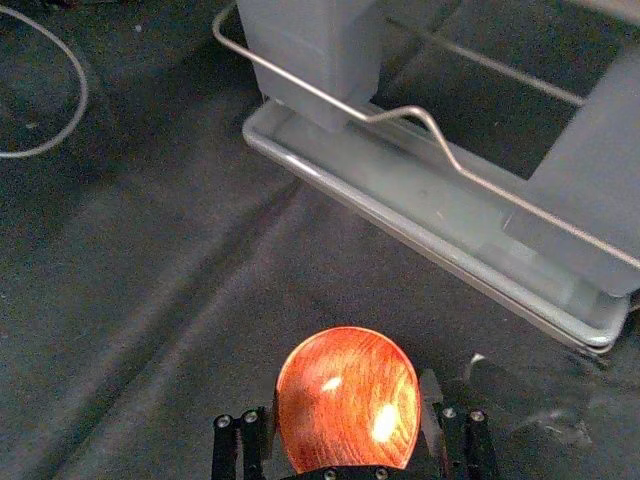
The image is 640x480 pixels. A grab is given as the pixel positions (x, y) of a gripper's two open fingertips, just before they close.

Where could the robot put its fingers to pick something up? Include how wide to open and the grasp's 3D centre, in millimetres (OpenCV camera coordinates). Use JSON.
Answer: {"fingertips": [[522, 102], [570, 97]], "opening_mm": 34, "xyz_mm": [156, -97, 268]}

